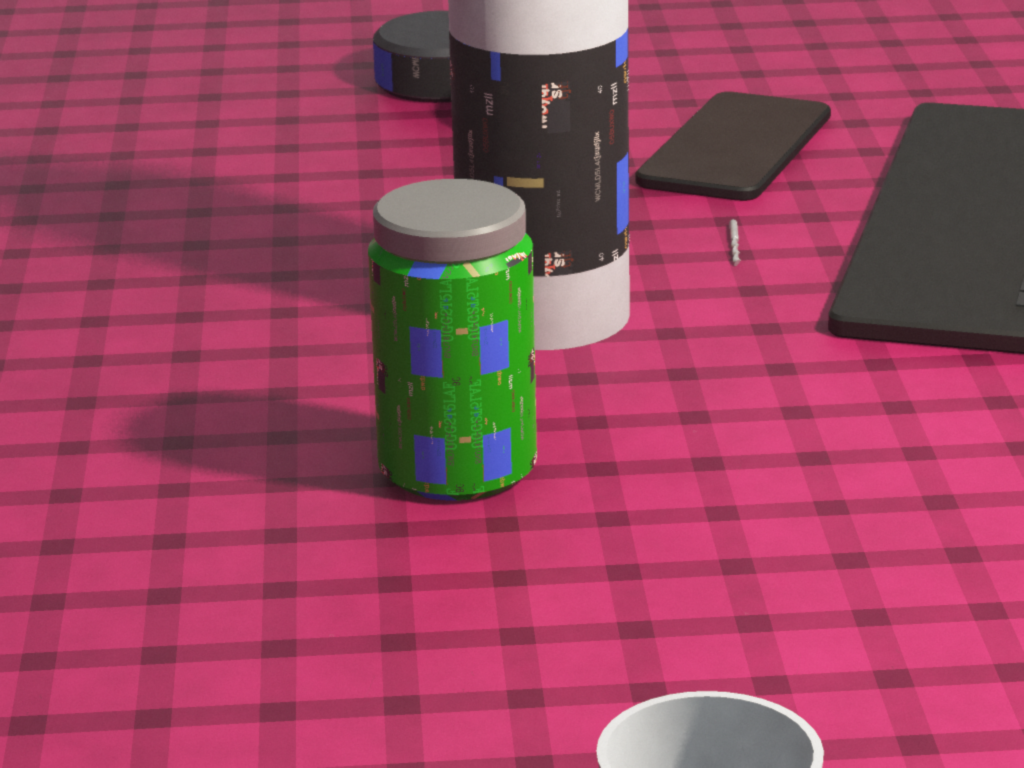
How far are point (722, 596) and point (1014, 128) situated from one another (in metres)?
0.56

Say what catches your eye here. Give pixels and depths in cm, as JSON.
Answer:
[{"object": "phone", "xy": [733, 146], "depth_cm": 165.0}]

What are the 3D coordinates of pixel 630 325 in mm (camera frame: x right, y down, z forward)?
(60, -30, 1442)

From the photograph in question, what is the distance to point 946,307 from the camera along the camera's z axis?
4.673 ft

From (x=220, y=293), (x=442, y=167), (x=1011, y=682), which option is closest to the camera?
(x=1011, y=682)

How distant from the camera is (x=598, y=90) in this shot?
1.37 metres

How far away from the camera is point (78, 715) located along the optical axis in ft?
3.65

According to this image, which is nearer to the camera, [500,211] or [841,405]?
[500,211]

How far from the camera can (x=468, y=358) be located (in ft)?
4.06

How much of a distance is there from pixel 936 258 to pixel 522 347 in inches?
12.59

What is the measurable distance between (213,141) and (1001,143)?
0.47 meters

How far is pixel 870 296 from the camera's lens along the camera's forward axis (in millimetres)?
1439

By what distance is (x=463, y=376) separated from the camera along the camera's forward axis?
1240mm

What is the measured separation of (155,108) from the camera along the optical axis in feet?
5.76

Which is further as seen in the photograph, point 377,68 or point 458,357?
point 377,68

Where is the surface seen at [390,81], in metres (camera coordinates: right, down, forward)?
(-0.075, -0.188, 1.758)

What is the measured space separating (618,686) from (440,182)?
0.27 meters

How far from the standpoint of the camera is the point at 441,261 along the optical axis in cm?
121.9
